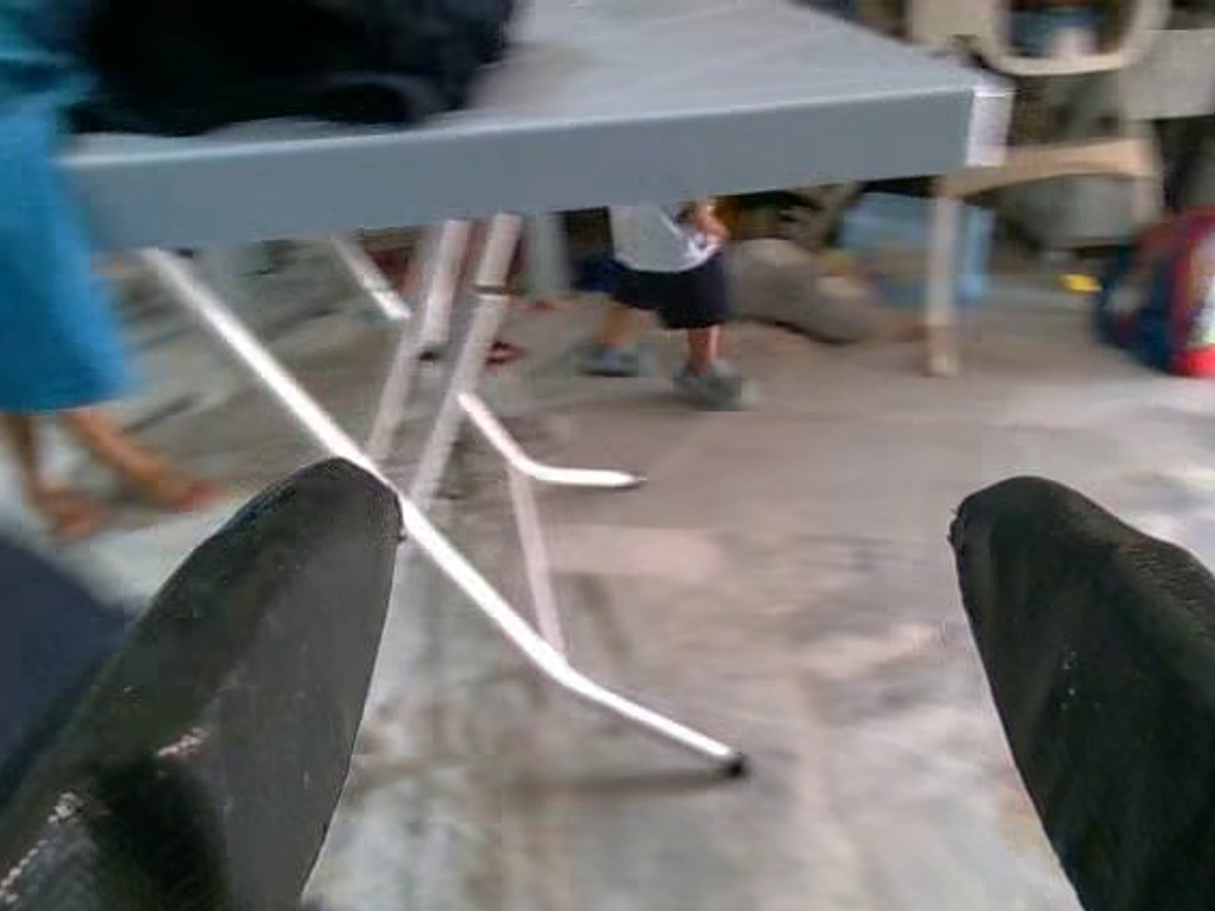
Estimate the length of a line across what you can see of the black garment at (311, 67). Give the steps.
Real size: about 17.5 cm
Opposite edges: (91, 67), (481, 67)
Apparent size = 481 - 91 = 390 px
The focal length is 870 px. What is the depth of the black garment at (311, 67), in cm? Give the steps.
Distance from the camera = focal length * real size / apparent size = 870 * 17.5 / 390 = 39.0 cm
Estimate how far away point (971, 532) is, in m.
0.099
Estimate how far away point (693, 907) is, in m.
0.861
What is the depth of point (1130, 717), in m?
0.068
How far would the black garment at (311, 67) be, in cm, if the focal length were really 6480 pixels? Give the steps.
Distance from the camera = focal length * real size / apparent size = 6480 * 17.5 / 390 = 290.8 cm
